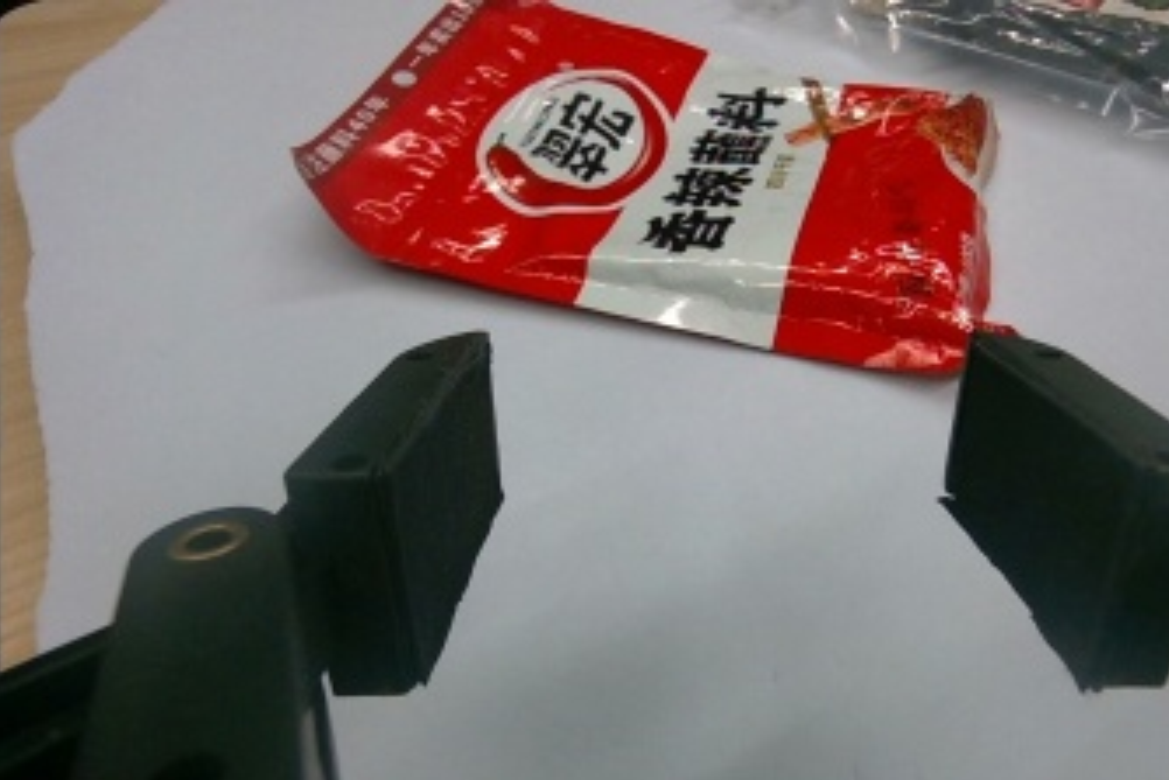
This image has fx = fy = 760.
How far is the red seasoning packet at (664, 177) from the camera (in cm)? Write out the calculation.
Actual span ~ 21.2 cm
Opposite edges: (348, 108), (984, 247)
Span in pixels = sqrt((984 - 348)**2 + (247 - 108)**2) = 651 px
Depth = focal length * actual span / span in pixels = 760 * 21.2 / 651 = 24.7 cm
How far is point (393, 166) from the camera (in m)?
0.246
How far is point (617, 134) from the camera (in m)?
0.272
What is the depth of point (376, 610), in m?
0.077
